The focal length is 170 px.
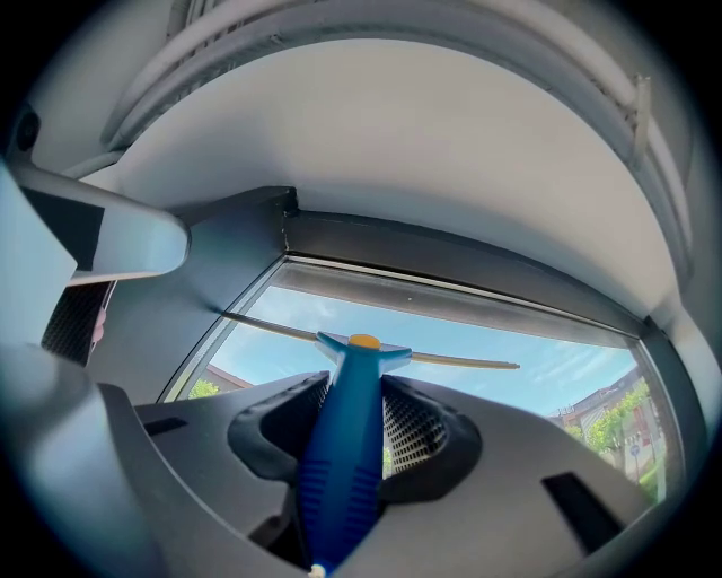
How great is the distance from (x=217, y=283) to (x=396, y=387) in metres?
0.212

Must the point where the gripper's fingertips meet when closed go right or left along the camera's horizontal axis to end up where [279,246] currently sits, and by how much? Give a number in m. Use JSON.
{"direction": "left", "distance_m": 0.126}

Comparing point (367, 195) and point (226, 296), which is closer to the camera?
point (226, 296)

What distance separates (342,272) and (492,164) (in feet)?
1.004

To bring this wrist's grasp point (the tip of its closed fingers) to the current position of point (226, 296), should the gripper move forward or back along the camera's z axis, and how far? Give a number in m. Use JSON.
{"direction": "forward", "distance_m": 0.078}

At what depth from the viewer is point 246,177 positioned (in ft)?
0.868

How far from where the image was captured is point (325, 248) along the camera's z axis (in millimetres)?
287

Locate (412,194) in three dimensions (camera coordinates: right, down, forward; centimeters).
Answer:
(9.1, -15.8, 24.3)

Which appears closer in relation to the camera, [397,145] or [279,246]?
[397,145]

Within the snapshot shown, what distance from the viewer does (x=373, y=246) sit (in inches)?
10.66

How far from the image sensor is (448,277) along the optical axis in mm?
272

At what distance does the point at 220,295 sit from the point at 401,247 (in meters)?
0.264

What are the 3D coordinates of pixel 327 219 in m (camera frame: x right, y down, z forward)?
(-0.044, -0.118, 0.257)

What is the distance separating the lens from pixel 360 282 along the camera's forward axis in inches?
12.34

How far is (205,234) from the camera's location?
13.6 cm

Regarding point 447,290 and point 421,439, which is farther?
point 447,290

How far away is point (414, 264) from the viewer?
0.274 metres

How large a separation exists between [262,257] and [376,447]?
26.7 cm

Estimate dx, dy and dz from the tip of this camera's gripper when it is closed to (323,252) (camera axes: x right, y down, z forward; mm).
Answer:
(-50, -125, 186)

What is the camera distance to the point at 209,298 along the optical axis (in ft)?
0.521

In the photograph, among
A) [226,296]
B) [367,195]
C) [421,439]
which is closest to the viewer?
[421,439]

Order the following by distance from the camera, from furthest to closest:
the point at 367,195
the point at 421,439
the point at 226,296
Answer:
the point at 367,195, the point at 226,296, the point at 421,439

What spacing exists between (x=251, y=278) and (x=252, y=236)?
0.199 feet

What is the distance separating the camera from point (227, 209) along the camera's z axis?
0.524ft

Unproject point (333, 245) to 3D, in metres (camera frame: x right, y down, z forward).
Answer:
(-0.038, -0.081, 0.282)

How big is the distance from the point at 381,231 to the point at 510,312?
308 millimetres

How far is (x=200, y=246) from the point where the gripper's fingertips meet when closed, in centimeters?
18.3
